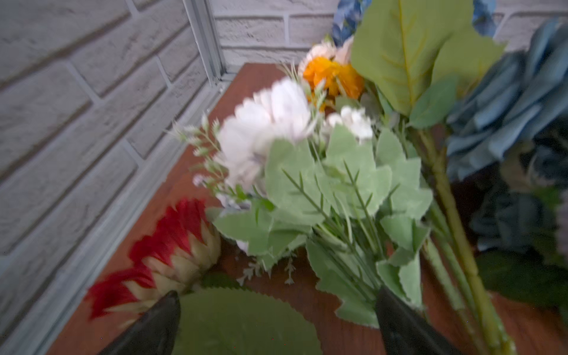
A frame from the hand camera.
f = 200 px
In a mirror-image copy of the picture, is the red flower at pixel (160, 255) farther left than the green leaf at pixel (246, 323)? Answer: no
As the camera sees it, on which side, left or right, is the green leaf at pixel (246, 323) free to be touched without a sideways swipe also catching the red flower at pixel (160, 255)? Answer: right
